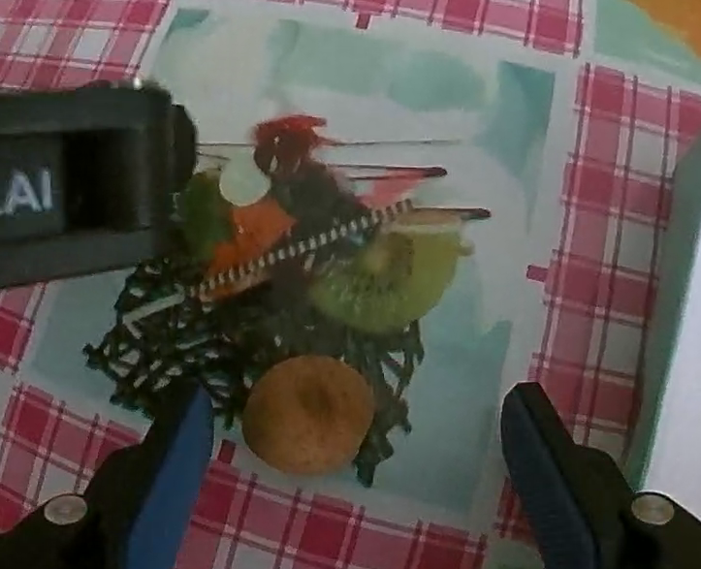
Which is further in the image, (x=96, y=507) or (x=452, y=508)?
(x=452, y=508)

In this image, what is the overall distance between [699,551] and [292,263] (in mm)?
109

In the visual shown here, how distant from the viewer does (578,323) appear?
0.443 ft

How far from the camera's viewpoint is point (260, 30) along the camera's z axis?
6.32 inches

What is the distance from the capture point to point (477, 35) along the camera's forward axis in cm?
15.4

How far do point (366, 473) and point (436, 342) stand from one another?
3.4 cm

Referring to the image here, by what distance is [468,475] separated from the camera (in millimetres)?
127

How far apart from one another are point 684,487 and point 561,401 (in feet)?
0.122

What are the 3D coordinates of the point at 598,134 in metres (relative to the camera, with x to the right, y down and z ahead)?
(0.066, -0.039, 0.145)

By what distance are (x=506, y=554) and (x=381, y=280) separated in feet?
0.232

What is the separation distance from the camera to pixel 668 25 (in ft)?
0.497

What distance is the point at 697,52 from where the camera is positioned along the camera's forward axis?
0.148 meters

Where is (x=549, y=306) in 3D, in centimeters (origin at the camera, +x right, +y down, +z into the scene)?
(4.7, 0.6, 13.7)

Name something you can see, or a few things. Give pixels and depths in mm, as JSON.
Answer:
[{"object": "small round brown fruit", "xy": [307, 414], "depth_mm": 113}]

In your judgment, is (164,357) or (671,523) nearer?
(671,523)

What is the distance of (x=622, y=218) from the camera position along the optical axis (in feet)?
0.459

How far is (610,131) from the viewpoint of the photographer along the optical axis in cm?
14.5

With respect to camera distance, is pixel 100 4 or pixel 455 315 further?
pixel 100 4
